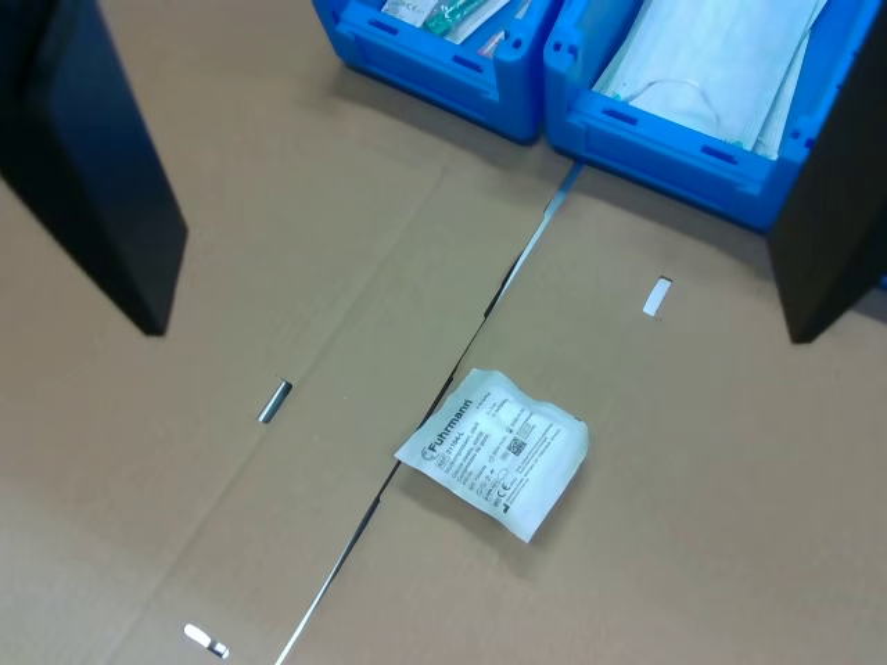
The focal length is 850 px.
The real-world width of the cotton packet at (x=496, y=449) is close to 8 cm.
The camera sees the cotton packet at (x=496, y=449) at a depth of 44 cm.
